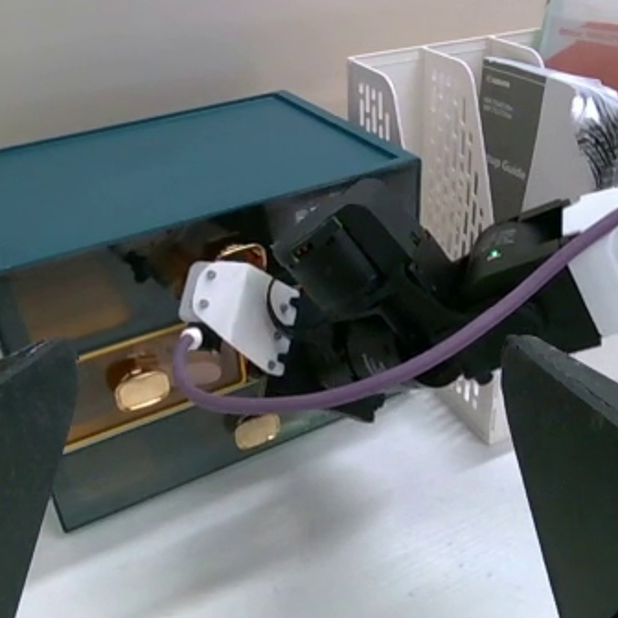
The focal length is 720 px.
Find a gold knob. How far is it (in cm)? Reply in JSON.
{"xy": [258, 429], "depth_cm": 57.5}
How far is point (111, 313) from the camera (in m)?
0.480
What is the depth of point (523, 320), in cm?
37.0
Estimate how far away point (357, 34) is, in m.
0.784
